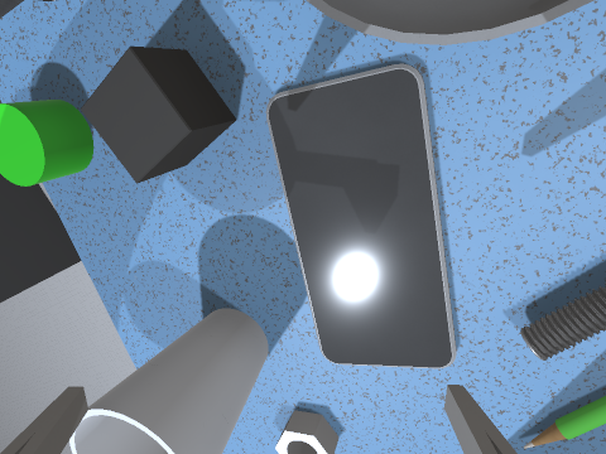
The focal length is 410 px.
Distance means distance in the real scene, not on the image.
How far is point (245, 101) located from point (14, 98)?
0.157 meters

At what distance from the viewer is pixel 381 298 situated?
0.665 feet

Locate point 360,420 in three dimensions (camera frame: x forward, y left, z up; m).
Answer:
(0.245, -0.034, -0.116)

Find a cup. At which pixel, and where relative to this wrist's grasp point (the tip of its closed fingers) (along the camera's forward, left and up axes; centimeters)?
(181, 394), offset (6.6, 4.3, -2.6)

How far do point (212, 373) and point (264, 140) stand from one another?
11.7cm

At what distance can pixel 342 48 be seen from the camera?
17.6 centimetres

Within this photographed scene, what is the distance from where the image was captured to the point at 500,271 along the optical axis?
188 mm

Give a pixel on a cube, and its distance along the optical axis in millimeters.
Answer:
(157, 111), 169 millimeters

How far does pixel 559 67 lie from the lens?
0.506 ft

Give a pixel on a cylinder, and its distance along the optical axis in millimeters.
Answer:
(37, 140), 208 millimeters

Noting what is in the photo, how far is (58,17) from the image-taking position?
217mm

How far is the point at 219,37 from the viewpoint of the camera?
0.631 feet

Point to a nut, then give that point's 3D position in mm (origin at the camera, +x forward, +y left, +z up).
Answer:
(309, 433), at (240, -4, -122)

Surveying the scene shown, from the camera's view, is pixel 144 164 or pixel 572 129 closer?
pixel 572 129

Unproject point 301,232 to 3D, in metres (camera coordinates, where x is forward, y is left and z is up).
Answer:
(0.205, 0.001, -0.003)

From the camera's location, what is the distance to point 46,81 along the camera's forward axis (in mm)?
234

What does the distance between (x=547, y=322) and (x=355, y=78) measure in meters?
0.131

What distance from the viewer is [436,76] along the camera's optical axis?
16.9 cm

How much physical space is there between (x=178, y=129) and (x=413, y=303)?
134 mm

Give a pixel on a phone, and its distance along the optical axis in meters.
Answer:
[366, 217], 0.191 meters
